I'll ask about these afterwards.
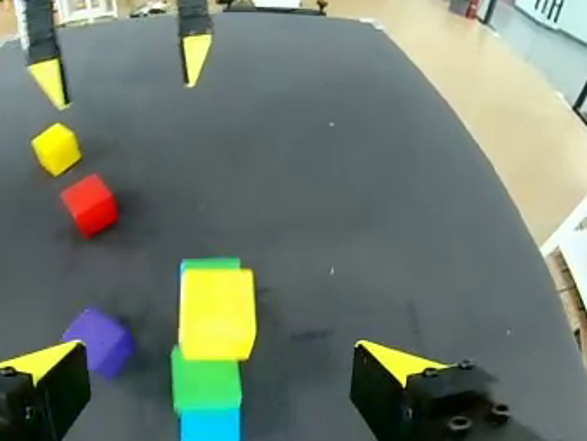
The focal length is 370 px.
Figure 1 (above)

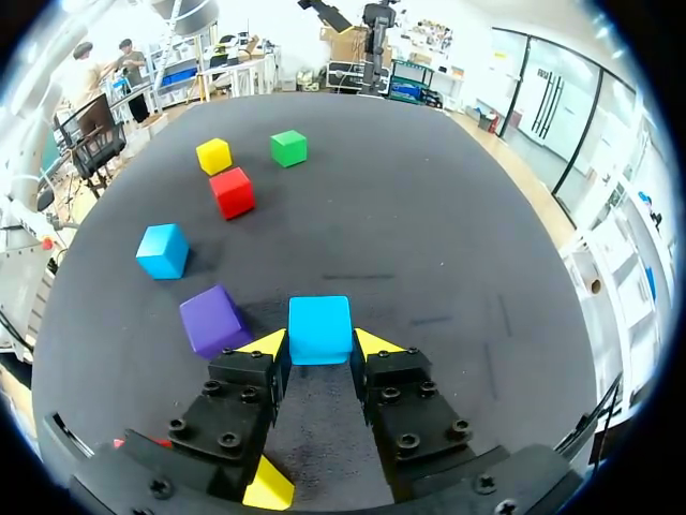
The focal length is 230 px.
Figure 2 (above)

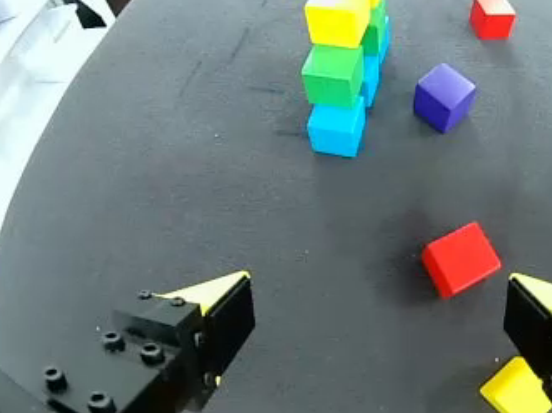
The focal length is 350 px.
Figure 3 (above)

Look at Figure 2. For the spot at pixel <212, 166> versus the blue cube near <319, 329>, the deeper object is the spot at pixel <212, 166>.
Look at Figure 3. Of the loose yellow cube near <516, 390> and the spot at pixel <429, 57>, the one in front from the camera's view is the loose yellow cube near <516, 390>.
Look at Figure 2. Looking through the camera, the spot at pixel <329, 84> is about 282.5 centimeters away.
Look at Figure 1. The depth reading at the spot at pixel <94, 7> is 218.8 centimeters.
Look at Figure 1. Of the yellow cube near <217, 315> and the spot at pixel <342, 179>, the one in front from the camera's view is the yellow cube near <217, 315>.
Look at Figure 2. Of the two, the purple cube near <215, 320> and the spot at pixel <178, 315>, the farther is the spot at pixel <178, 315>.
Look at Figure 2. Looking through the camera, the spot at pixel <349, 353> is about 9.9 centimeters away.
